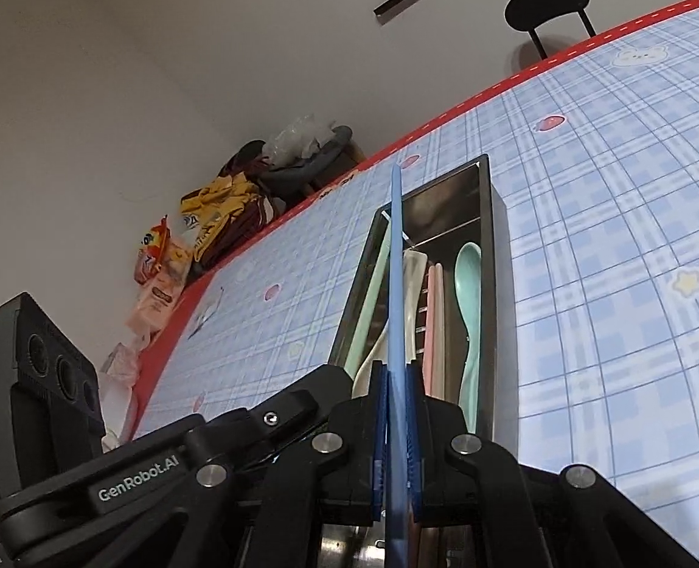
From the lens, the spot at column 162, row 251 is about 877 mm away.
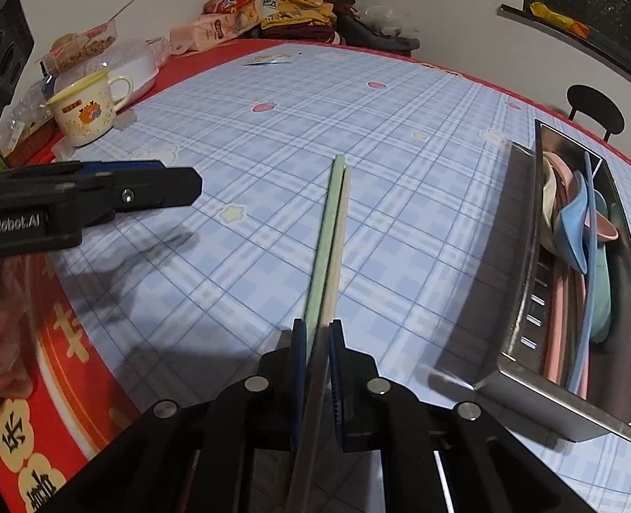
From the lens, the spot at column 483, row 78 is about 903 mm away.
